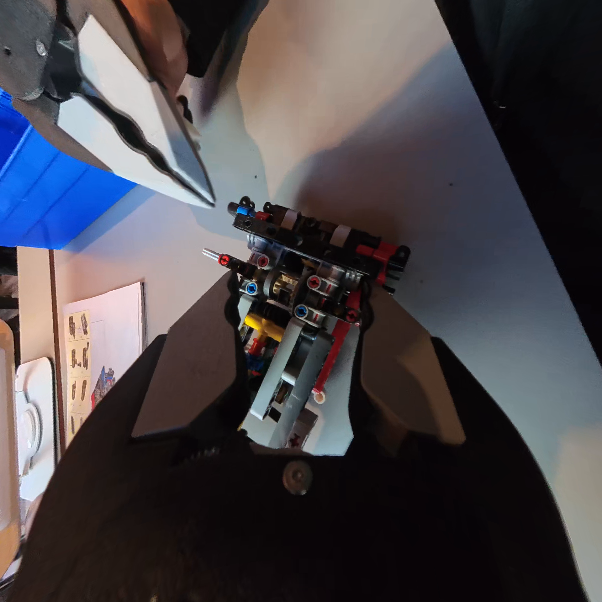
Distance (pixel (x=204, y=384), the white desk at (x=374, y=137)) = 0.185 meters.
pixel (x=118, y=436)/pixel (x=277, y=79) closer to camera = Pixel (x=118, y=436).
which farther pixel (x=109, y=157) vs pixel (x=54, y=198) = Pixel (x=54, y=198).
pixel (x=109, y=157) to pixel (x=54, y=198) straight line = 0.221 meters.
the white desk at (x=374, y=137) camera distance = 0.171 meters.
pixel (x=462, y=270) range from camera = 0.144 meters.
